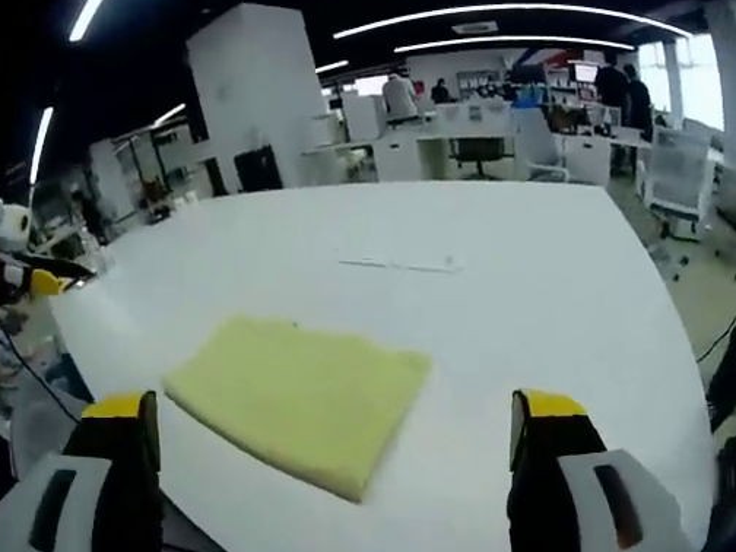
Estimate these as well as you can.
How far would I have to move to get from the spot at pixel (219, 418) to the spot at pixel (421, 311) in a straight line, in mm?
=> Somewhere around 353 mm.
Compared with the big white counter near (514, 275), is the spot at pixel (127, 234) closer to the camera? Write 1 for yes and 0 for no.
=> 0
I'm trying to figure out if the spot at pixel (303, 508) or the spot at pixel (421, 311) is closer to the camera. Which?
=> The spot at pixel (303, 508) is closer.
